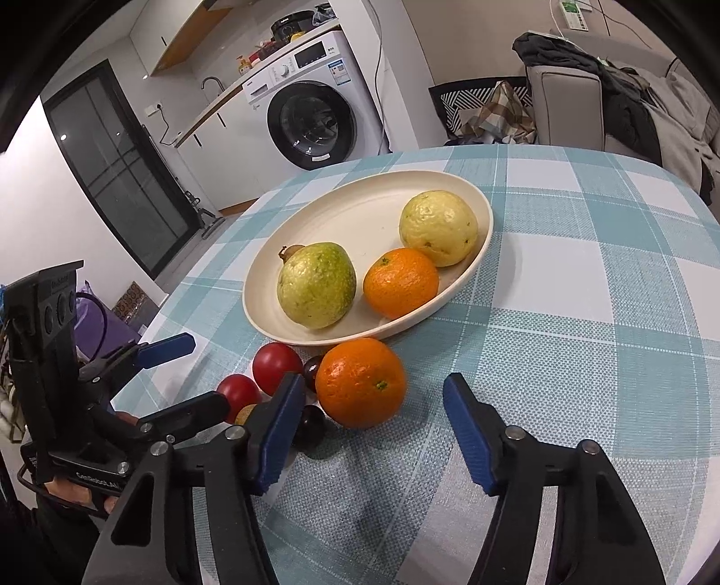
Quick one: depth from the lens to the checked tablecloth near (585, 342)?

11.2 centimetres

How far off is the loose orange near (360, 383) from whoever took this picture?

10.7 centimetres

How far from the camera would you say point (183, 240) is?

191.2 centimetres

